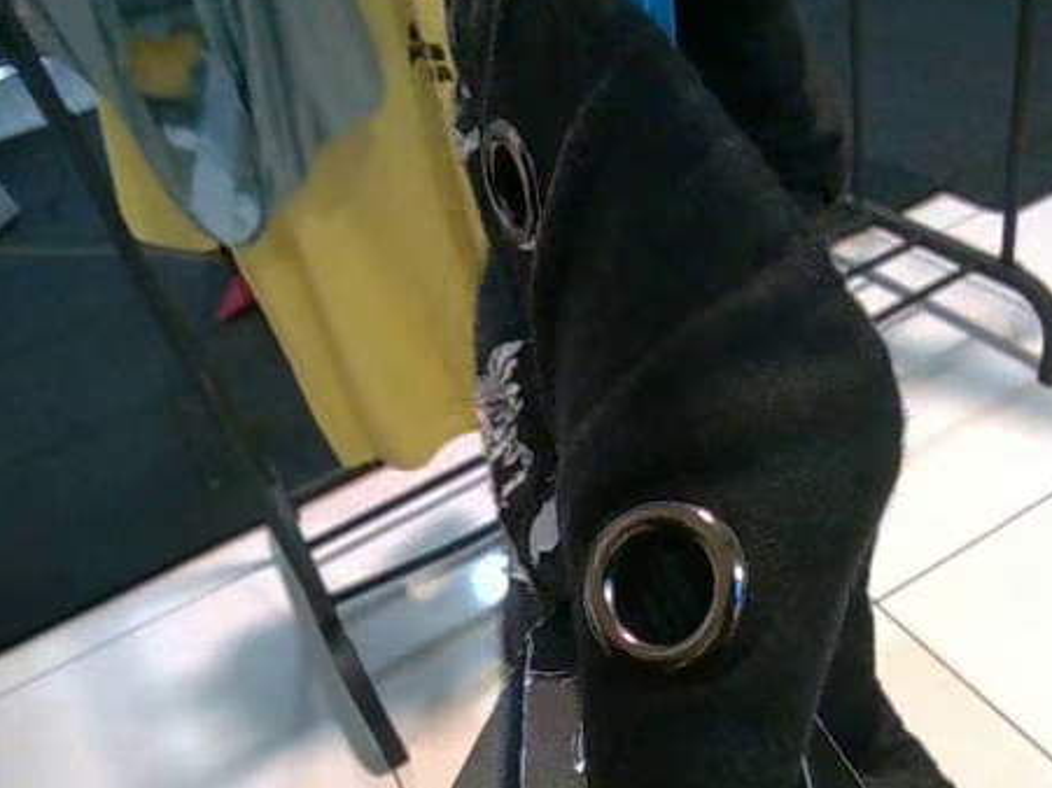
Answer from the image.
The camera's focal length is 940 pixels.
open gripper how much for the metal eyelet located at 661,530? It measures about 11 millimeters.
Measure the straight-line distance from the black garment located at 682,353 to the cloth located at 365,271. Estimated: 770 millimeters.
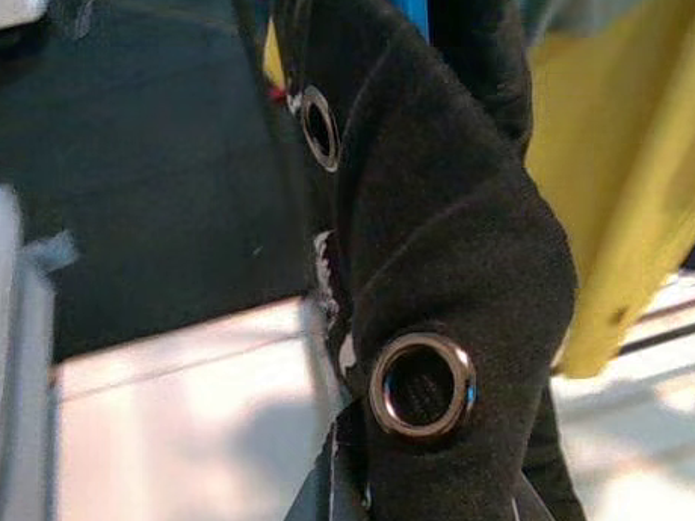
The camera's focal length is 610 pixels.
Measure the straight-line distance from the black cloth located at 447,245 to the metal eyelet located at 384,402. Estimated: 20 millimeters.
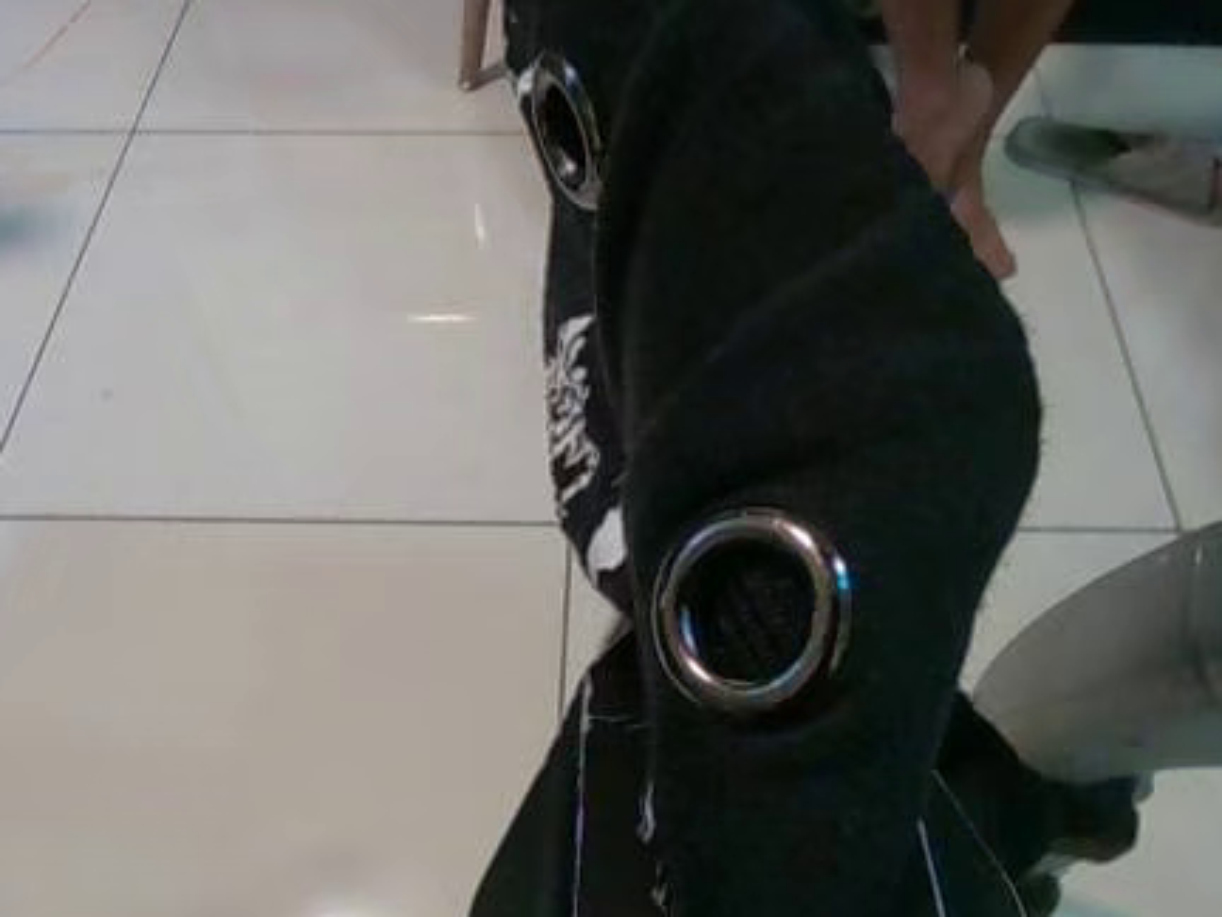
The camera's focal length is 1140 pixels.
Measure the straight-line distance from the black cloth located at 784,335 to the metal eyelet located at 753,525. Estimated: 13 millimeters.
